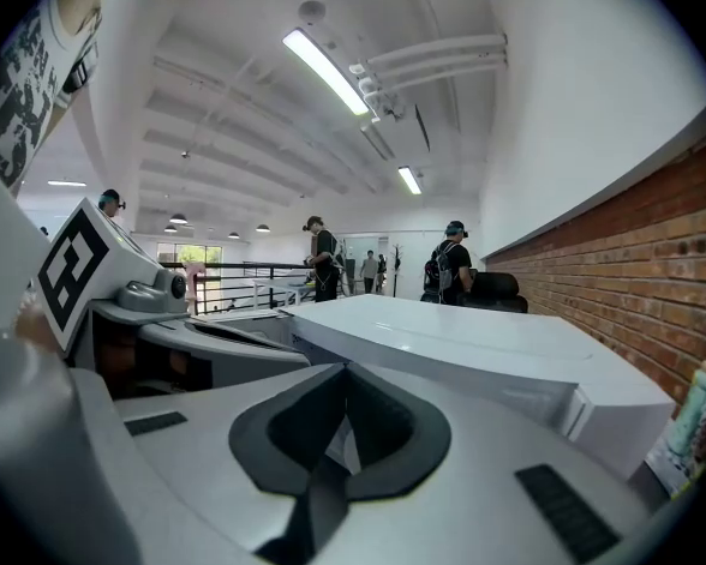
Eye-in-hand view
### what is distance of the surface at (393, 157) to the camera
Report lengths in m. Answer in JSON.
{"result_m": 2.56}

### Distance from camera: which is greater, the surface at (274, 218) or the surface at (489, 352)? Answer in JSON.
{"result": "surface at (274, 218)"}

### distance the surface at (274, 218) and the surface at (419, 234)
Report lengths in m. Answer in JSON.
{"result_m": 4.24}

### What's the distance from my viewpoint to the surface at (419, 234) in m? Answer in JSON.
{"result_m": 4.43}

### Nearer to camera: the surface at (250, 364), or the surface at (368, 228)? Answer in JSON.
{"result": "surface at (250, 364)"}

